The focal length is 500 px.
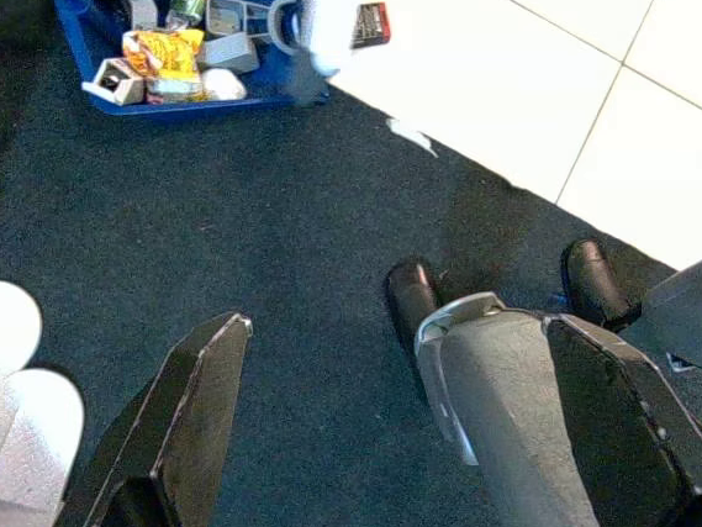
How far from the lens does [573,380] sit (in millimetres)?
98

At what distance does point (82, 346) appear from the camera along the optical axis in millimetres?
619

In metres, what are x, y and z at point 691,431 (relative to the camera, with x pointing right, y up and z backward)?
(0.049, -0.024, -0.070)

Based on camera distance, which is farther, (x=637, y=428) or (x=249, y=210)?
(x=249, y=210)

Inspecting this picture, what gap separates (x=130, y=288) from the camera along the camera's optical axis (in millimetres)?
628

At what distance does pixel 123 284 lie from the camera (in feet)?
2.061

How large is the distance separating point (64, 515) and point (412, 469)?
2.092 ft

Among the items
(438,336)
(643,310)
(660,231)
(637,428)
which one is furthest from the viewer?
(660,231)

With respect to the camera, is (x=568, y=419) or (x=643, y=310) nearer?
(x=568, y=419)

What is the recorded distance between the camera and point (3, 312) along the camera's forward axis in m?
0.607

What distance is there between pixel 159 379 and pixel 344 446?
59.9 cm

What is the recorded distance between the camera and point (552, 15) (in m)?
0.712

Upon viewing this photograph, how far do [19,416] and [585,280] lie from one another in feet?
2.389

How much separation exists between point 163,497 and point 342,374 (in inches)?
23.10

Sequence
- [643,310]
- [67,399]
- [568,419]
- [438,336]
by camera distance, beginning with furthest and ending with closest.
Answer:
[67,399], [643,310], [438,336], [568,419]

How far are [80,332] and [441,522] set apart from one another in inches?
20.22

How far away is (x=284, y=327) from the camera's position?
64.3 cm

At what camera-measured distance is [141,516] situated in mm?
68

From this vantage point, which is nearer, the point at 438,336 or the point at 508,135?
the point at 438,336

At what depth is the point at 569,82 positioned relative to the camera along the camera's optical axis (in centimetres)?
70.7

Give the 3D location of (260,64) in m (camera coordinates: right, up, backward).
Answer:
(-0.116, 0.256, -0.648)

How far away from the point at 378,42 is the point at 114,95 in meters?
0.338

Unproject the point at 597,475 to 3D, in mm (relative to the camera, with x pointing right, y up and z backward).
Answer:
(44, -38, -87)
